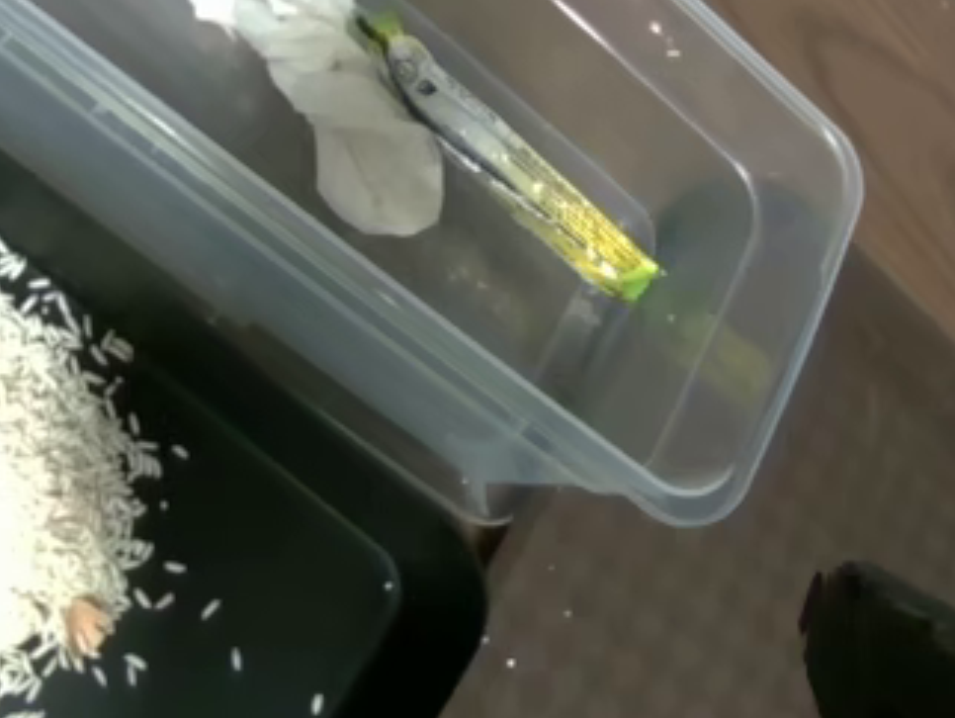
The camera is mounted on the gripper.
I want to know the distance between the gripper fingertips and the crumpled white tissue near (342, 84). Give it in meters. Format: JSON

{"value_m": 0.223}

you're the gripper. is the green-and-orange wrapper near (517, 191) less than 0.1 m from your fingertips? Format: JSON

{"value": false}

